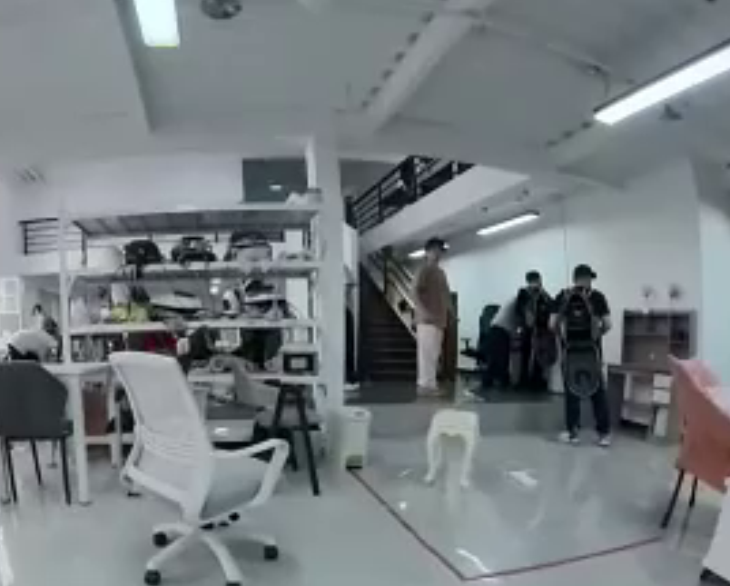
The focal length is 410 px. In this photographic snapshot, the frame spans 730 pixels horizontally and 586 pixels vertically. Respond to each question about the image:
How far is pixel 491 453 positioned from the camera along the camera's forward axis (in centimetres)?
336.7

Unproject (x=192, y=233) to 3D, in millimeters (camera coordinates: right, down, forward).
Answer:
(-1432, -572, 3406)

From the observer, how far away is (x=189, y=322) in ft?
8.79

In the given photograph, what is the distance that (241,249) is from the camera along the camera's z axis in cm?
293.8

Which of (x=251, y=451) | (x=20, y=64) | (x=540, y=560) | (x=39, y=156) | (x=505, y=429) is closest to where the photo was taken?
(x=251, y=451)

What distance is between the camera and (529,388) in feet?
18.02

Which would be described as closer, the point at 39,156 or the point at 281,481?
the point at 281,481

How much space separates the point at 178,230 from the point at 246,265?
0.87m

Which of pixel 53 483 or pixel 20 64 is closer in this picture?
pixel 53 483

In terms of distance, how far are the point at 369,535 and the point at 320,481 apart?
2.508 feet

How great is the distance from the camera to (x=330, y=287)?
343.6 cm

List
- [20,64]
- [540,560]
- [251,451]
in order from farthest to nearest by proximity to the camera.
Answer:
[20,64], [540,560], [251,451]

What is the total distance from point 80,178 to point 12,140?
90.14 inches

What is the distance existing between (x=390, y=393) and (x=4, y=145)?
456.6 cm

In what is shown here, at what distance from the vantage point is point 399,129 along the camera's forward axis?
13.544 feet

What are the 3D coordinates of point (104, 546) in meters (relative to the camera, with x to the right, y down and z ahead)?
(-1.023, 1.040, 1.234)

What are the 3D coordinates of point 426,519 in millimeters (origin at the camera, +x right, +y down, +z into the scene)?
(378, 1105, 1974)

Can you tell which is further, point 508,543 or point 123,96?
point 123,96

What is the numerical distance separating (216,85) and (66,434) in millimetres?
2887

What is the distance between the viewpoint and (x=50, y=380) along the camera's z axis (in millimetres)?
1527

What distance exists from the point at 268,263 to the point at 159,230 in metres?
1.07

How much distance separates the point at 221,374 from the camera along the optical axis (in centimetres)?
273.9

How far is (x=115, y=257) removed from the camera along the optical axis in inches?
123.36
